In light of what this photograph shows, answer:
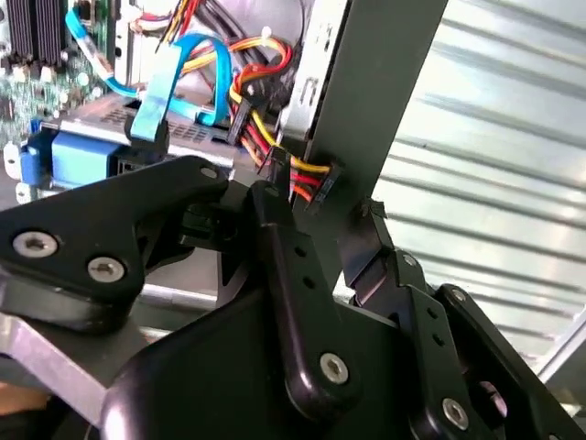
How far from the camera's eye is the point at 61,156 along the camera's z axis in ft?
0.592

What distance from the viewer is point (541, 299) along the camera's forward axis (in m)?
0.449

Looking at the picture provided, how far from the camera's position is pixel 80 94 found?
0.299 meters

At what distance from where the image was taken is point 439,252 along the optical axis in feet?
1.348

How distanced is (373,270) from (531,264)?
388 mm

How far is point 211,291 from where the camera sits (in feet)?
0.720

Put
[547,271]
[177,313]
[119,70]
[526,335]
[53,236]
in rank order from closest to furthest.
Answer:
[53,236]
[177,313]
[119,70]
[547,271]
[526,335]

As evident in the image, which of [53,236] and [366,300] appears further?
[366,300]

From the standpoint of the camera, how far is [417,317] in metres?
0.092

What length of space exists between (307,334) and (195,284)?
171 millimetres

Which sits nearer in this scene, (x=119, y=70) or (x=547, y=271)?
(x=119, y=70)

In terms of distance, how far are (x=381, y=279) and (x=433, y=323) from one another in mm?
29

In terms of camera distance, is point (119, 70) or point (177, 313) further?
point (119, 70)

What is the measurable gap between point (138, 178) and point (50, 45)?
26.6cm

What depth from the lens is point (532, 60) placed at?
313mm

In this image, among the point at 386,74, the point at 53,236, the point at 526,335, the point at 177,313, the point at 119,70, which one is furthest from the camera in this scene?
the point at 526,335

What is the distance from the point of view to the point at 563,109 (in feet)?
1.095

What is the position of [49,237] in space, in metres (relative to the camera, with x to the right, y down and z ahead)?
(-0.044, 0.004, 0.065)

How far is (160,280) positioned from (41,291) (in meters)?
0.163

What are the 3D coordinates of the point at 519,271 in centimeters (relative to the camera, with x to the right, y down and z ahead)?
(27.1, 6.3, 42.7)

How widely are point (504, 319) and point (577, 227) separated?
144 mm

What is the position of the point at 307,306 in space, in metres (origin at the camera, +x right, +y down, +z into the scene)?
(0.003, 0.018, 0.074)

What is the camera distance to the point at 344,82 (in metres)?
0.152
